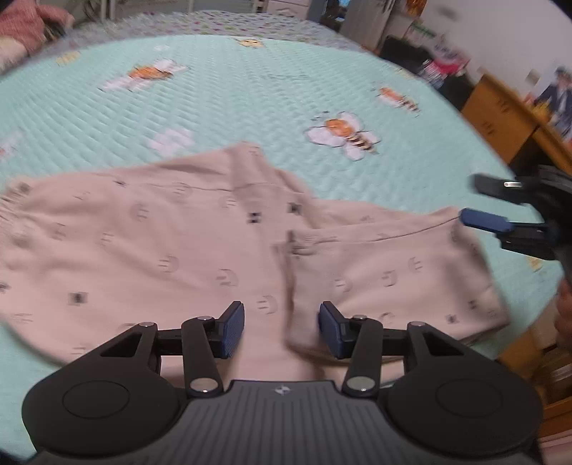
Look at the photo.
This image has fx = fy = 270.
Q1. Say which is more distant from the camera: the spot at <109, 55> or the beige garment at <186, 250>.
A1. the spot at <109, 55>

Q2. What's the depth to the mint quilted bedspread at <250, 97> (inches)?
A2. 14.4 inches

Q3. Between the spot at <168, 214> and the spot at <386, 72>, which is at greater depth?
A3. the spot at <386, 72>

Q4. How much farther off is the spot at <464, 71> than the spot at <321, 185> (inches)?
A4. 37.9 inches

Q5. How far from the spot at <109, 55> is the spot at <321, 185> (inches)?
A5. 25.9 inches

